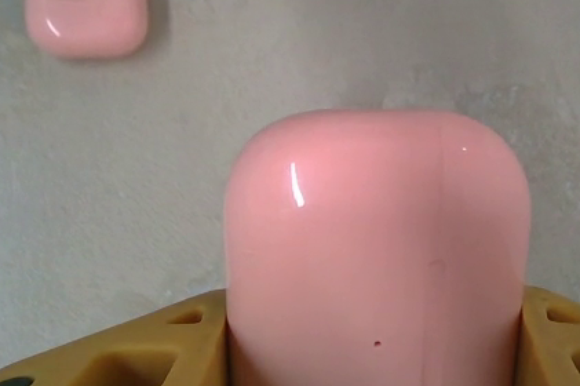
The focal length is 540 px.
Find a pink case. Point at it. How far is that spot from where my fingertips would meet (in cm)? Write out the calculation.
Where the fingertips would meet: at (375, 317), depth ≈ 9.4 cm
Pink case: at (379, 225), depth ≈ 7.0 cm
Forward = object depth - fingertip depth = 7.0 - 9.4 = -2.4 cm
Right of the fingertips ≈ 0.0 cm
Down from the fingertips ≈ -2.1 cm
Total distance = √(forward² + right² + down²) = √((-2.4)² + 0.0² + (-2.1)²) = 3.2 cm
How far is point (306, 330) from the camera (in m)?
0.072
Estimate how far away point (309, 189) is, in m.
0.069
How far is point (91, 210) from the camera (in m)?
0.211
